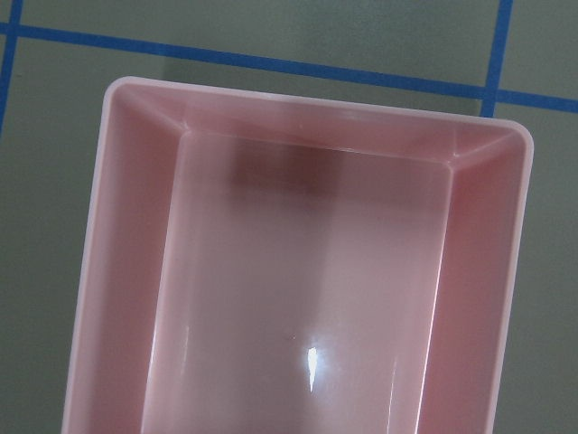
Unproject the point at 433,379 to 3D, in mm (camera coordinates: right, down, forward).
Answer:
(111, 126, 321)

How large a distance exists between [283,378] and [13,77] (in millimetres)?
343

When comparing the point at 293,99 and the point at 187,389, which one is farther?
the point at 187,389

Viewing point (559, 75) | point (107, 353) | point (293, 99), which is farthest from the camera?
point (559, 75)

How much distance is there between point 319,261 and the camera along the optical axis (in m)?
0.34

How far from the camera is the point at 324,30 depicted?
1.107ft

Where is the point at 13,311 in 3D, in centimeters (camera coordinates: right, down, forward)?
(-23.8, 8.3, 35.9)

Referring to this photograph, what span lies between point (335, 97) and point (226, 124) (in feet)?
0.30

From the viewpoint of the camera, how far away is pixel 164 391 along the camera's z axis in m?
0.34

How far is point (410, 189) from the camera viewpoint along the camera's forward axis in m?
0.33

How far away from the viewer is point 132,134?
0.27 meters

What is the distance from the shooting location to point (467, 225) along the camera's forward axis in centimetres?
29.5

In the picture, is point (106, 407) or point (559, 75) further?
point (559, 75)

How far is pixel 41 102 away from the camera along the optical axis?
1.170ft

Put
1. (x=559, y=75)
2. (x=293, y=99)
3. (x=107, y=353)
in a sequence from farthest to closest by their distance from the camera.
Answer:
(x=559, y=75) > (x=107, y=353) > (x=293, y=99)

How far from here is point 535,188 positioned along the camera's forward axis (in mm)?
325

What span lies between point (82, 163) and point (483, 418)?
0.35 metres

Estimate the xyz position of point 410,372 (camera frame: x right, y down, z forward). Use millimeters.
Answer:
(95, 124, 330)

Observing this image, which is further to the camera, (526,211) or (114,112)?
(526,211)

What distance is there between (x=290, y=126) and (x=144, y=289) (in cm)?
16.6

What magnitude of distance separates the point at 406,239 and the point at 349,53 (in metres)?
0.15

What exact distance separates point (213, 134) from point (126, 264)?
123 mm

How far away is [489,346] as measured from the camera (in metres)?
0.24
